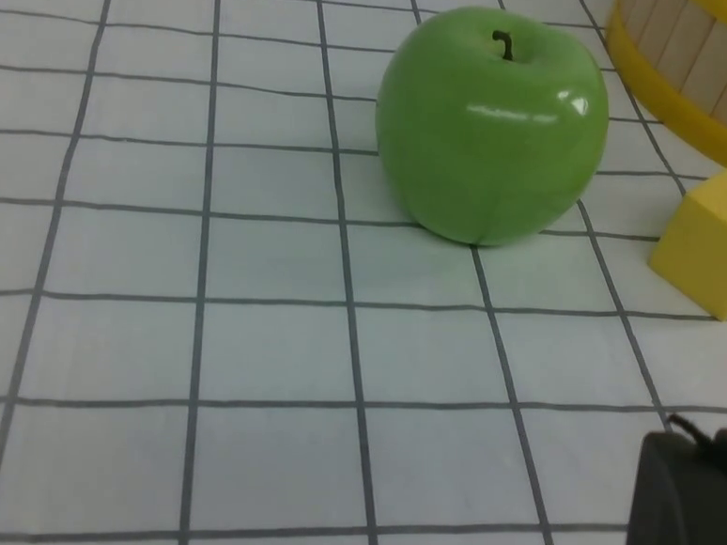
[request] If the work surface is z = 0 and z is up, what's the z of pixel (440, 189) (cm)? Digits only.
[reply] 2.9
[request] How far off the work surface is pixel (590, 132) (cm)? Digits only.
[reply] 5.2
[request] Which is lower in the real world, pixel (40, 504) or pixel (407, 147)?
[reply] pixel (40, 504)
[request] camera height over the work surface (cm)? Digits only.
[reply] 20.2
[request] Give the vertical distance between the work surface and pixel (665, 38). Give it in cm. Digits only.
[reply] 3.0
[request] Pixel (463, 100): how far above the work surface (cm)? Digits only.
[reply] 5.9
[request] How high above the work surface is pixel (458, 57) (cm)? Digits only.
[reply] 6.7
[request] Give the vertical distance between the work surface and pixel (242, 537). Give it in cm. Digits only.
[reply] 0.0
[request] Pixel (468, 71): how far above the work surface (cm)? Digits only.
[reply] 6.5
